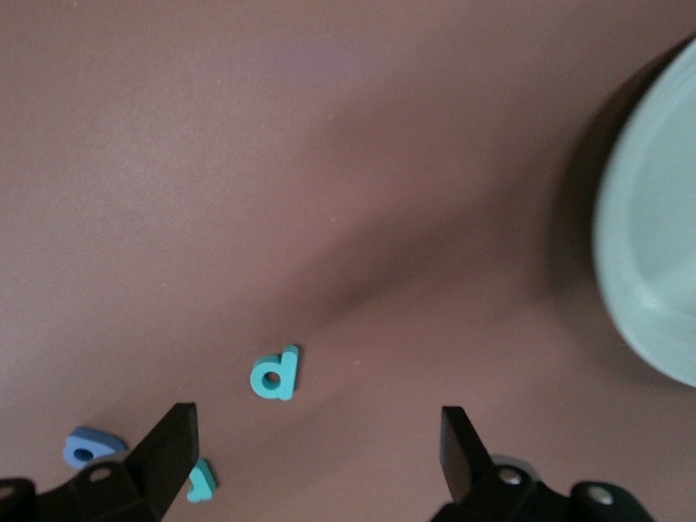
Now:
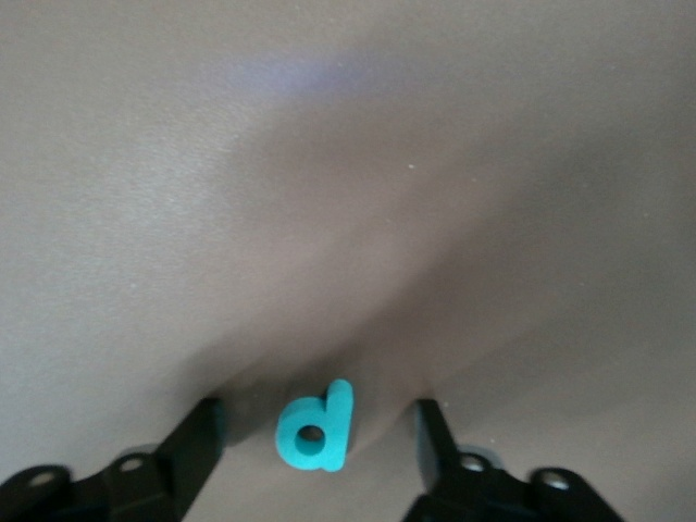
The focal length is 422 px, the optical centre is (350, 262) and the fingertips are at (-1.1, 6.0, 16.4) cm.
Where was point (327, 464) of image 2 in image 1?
[282, 396]
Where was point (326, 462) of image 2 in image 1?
[281, 394]
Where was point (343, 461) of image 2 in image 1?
[291, 394]
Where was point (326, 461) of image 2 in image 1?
[281, 394]
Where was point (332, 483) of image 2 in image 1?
[284, 407]
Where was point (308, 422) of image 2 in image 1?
[270, 370]
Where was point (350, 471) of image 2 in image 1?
[297, 401]
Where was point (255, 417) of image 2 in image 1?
[236, 361]
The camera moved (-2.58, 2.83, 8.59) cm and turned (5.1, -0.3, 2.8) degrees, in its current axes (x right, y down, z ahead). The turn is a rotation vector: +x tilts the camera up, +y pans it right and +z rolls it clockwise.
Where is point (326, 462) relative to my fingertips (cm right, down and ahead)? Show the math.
Match in image 1: (281, 394)
Lens distortion: small
With the camera's turn undone = (281, 394) rotated by (-5.1, 0.3, -2.8) degrees = (289, 440)
Parallax in x = 289 − 326 = -37 px
Pixels from centre = 289 − 350 = -61 px
Depth = (focal length × move right − pixels from centre × move ahead) / parallax = (422 × (-2.58) − (-61) × 8.59) / (-37) = (-1088.76 − (-523.99)) / (-37) = -564.77 / (-37) = 15.3 cm
Right of the camera = (x − centre x) × depth / focal length = (326 − 350) × 15.3 / 422 = -0.9 cm
Down from the camera = (y − centre y) × depth / focal length = (462 − 262) × 15.3 / 422 = 7.3 cm
From the fingertips = (right, down, depth) − fingertips = (-0.9, 7.3, 15.3) − (-1.1, 6.0, 16.4) = (0.2, 1.3, -1.1) cm
Would closing now pinch that exact spot? maybe
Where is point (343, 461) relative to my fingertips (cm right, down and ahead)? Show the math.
Match in image 1: (291, 394)
Lens distortion: small
With the camera's turn undone = (291, 394) rotated by (-5.1, 0.3, -2.8) degrees = (299, 439)
Parallax in x = 299 − 343 = -44 px
Pixels from centre = 299 − 350 = -51 px
Depth = (focal length × move right − pixels from centre × move ahead) / parallax = (422 × (-2.58) − (-51) × 8.59) / (-44) = (-1088.76 − (-438.09)) / (-44) = -650.67 / (-44) = 14.8 cm
Right of the camera = (x − centre x) × depth / focal length = (343 − 350) × 14.8 / 422 = -0.2 cm
Down from the camera = (y − centre y) × depth / focal length = (461 − 262) × 14.8 / 422 = 7.0 cm
From the fingertips = (right, down, depth) − fingertips = (-0.2, 7.0, 14.8) − (-1.1, 6.0, 16.4) = (0.9, 1.0, -1.6) cm
Would closing now pinch that exact spot? yes
